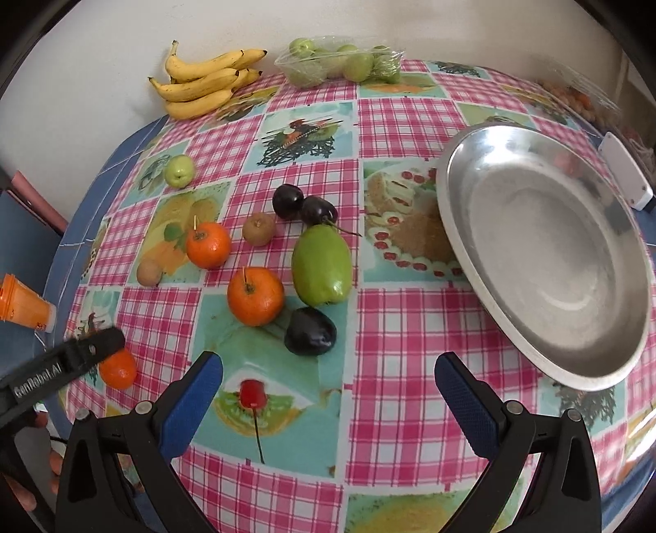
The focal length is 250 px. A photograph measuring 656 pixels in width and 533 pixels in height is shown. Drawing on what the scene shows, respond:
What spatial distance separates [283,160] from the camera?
22.9 cm

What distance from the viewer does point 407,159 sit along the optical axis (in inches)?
7.84

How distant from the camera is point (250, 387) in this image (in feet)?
0.48

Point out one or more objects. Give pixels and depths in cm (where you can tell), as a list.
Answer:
- bananas (205, 82): 29.5 cm
- desk (394, 123): 22.4 cm
- metal plate (545, 263)

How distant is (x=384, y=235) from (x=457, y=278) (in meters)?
0.06

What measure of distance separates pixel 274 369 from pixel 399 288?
9.5 centimetres

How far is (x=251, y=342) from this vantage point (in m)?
0.16

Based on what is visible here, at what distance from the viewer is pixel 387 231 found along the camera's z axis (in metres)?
0.17

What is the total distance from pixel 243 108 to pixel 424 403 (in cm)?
42.6

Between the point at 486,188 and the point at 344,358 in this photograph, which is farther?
the point at 486,188

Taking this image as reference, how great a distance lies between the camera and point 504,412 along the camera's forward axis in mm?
58

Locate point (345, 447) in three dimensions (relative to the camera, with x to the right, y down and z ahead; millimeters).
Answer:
(11, 96, 122)

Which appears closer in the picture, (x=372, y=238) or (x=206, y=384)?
(x=206, y=384)

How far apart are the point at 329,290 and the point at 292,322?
2.7 cm

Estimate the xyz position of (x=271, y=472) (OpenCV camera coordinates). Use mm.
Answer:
(-34, 119, 121)

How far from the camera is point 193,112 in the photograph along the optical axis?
33.6 cm

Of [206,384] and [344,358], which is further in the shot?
[344,358]

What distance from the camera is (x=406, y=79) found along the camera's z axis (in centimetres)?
26.9
